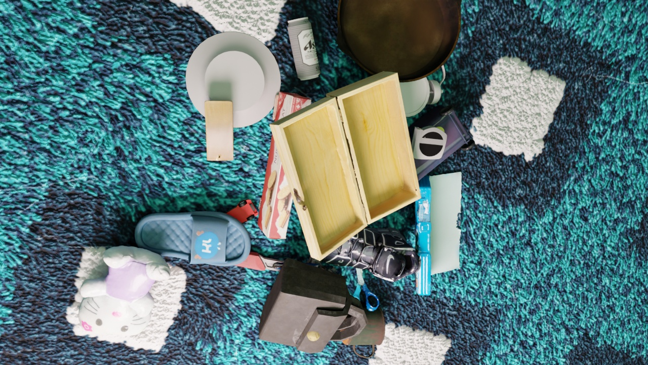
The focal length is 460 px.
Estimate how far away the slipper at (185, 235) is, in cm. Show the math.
Edge pixels: (135, 238), (250, 238)
Real size across the view ≈ 21.4 cm
Apparent size = 250 - 135 = 115 px
Depth = focal length * real size / apparent size = 460 * 21.4 / 115 = 85.6 cm
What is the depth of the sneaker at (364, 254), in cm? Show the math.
Edge pixels: (321, 260), (419, 265)
Real size across the view ≈ 19.6 cm
Apparent size = sqrt((419 - 321)^2 + (265 - 260)^2) = 98 px
Depth = focal length * real size / apparent size = 460 * 19.6 / 98 = 92.0 cm
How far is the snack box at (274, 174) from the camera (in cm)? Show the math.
Edge pixels: (294, 93), (267, 237)
Real size across the view ≈ 27.9 cm
Apparent size = sqrt((294 - 267)^2 + (237 - 93)^2) = 147 px
Depth = focal length * real size / apparent size = 460 * 27.9 / 147 = 87.3 cm
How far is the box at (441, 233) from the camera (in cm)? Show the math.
Edge pixels: (430, 175), (429, 295)
Real size across the view ≈ 26.4 cm
Apparent size = sqrt((430 - 429)^2 + (295 - 175)^2) = 120 px
Depth = focal length * real size / apparent size = 460 * 26.4 / 120 = 101.2 cm
